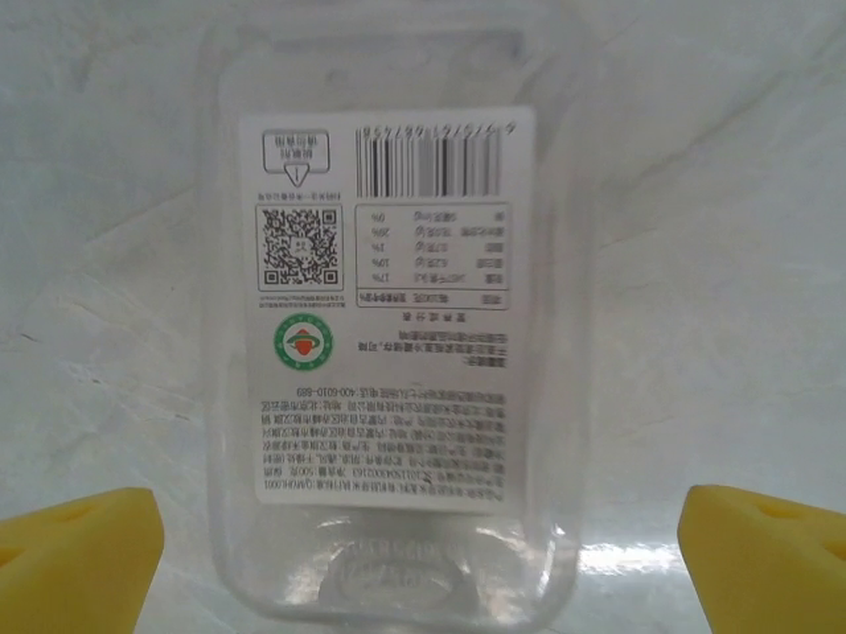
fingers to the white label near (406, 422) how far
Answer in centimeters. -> Estimated at 7 cm.
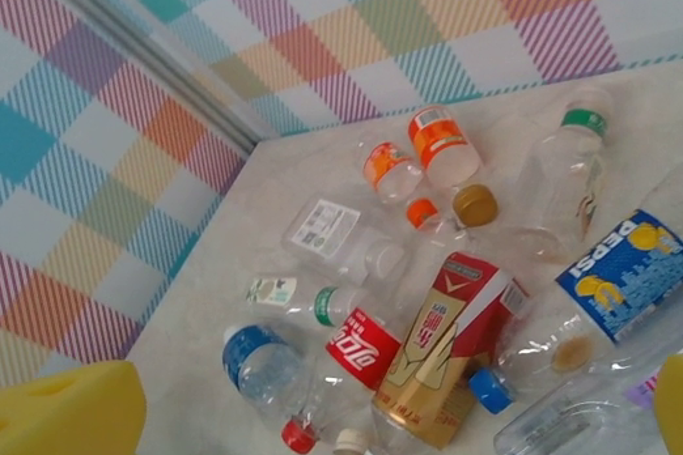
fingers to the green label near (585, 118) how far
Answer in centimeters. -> Estimated at 41 cm.
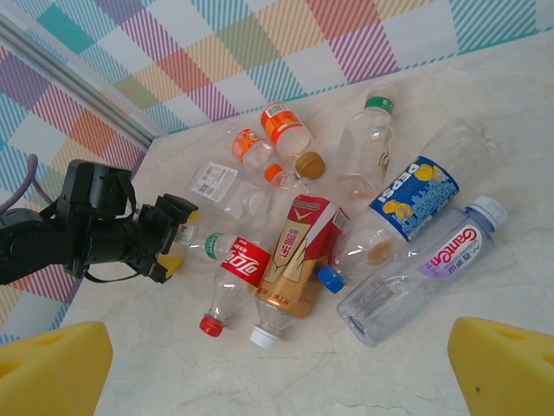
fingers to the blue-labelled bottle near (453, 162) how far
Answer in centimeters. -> Estimated at 33 cm.
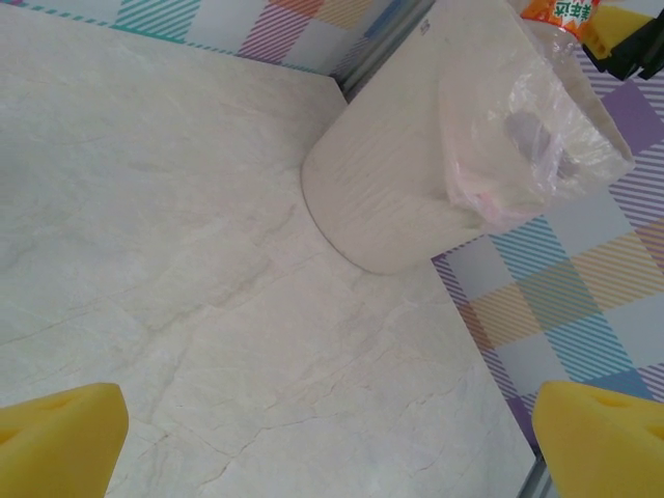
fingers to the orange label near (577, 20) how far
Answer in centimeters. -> Estimated at 44 cm.
